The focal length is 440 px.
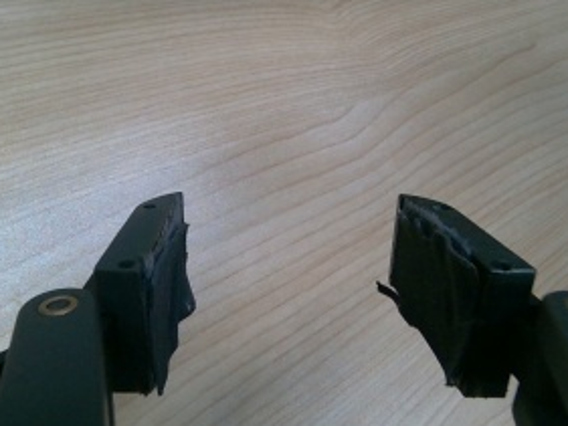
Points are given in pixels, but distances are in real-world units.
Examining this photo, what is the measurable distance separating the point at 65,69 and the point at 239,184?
70 mm

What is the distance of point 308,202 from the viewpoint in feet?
0.550

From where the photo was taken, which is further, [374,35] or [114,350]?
[374,35]

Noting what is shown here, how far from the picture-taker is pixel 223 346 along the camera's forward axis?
0.446 ft

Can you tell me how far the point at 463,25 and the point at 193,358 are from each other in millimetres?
229

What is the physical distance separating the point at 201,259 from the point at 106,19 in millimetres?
94

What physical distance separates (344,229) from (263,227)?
0.112 ft

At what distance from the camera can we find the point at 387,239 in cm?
17.9

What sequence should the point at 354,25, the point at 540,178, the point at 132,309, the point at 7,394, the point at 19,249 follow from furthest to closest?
the point at 540,178
the point at 354,25
the point at 19,249
the point at 132,309
the point at 7,394

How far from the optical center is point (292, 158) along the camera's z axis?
17.1 centimetres

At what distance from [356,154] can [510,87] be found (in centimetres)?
12.3

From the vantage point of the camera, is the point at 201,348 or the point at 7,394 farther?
the point at 201,348

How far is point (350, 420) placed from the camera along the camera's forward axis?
0.484ft

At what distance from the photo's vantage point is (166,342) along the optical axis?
0.083 metres

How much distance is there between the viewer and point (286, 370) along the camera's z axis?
14.3 cm

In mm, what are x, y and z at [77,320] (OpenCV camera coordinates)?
(-31, 16, 63)

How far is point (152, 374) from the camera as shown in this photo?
7.4cm

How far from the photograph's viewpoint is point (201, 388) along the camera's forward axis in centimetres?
12.9

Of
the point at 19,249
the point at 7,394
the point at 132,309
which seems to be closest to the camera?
the point at 7,394

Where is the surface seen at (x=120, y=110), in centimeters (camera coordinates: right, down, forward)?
(-5.6, -3.5, 14.5)

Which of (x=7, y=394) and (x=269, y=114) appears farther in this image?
(x=269, y=114)

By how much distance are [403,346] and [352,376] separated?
2.6 cm

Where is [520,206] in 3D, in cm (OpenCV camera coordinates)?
(11.4, -0.3, 22.3)
